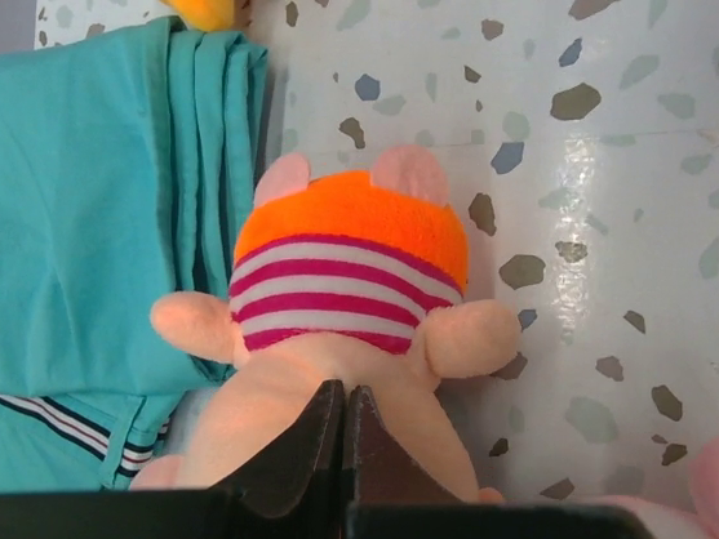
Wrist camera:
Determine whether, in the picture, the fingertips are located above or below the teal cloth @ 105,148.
below

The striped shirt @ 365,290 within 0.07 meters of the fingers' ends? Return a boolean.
true

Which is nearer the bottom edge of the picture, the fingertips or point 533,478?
point 533,478

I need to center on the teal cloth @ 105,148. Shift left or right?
left

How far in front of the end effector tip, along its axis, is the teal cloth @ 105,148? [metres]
0.167 meters

